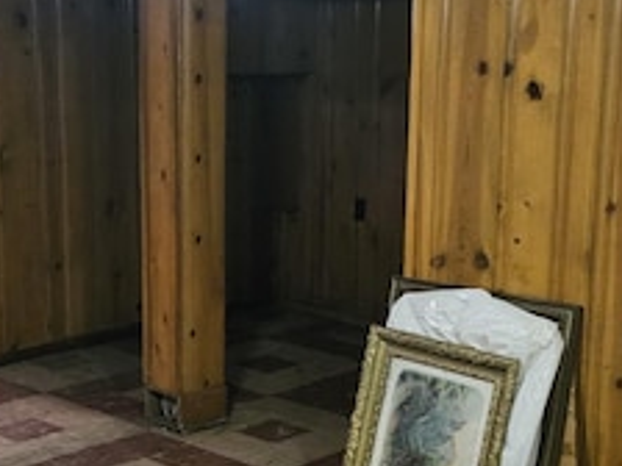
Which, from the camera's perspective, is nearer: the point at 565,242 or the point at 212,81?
the point at 565,242

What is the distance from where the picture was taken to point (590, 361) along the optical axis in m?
3.37

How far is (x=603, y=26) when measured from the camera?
3244 mm

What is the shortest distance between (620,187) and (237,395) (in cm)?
231

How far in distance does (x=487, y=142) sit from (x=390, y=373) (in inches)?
29.4

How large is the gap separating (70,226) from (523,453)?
9.82 feet

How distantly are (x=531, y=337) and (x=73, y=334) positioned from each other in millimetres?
2985

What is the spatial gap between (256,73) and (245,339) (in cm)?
142

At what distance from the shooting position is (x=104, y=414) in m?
4.79

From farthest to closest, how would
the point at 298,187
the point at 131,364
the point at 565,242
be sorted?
1. the point at 298,187
2. the point at 131,364
3. the point at 565,242

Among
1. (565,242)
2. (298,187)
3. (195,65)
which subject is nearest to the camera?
(565,242)

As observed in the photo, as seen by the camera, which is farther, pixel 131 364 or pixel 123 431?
pixel 131 364

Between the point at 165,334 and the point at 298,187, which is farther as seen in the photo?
the point at 298,187

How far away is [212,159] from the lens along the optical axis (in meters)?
4.51

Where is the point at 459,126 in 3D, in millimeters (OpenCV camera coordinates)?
(428, -309, 3564)

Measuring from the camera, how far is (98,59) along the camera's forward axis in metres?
5.71

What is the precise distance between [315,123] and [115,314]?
1.54 meters

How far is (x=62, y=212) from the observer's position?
18.6ft

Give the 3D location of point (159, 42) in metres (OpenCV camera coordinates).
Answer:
(-0.56, -0.70, 4.42)

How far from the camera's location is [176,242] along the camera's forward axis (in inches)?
177

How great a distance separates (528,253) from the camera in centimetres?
346

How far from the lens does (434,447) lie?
11.5 ft

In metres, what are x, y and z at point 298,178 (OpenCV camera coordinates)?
(-0.07, -0.30, 6.69)
